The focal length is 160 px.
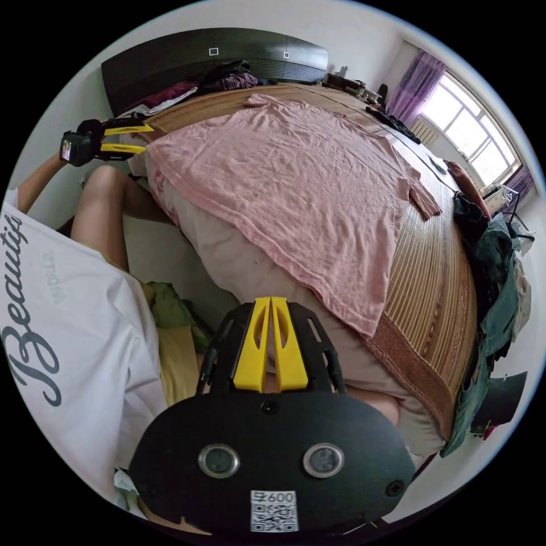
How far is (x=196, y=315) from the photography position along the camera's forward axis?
97.1 centimetres

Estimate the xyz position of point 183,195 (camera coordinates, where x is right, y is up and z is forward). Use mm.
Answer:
(-215, 203, 321)

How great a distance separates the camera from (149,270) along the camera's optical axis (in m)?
0.978

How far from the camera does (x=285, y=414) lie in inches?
1.64

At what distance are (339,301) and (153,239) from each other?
1.366 m

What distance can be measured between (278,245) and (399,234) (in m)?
0.374

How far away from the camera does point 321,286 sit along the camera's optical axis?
28.0cm

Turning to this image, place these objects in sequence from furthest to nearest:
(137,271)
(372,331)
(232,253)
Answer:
(137,271), (232,253), (372,331)

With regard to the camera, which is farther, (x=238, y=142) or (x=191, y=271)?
(x=191, y=271)

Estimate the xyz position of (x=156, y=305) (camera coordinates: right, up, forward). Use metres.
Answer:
(-0.417, -0.090, 0.483)

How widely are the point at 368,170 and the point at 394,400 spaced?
27.25 inches

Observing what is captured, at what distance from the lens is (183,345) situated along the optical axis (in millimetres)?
388

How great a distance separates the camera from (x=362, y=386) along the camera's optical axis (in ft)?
0.910

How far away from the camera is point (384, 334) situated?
268mm

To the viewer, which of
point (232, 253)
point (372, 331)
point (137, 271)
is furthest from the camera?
point (137, 271)

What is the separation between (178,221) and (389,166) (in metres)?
0.849

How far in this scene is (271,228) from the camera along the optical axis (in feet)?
0.985

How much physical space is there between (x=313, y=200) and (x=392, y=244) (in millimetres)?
233

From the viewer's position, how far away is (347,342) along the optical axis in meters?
0.270

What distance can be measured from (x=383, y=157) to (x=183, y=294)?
1.382 m

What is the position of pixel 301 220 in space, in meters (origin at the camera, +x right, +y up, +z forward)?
(0.060, 0.125, 0.318)

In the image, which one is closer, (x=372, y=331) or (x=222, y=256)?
(x=372, y=331)
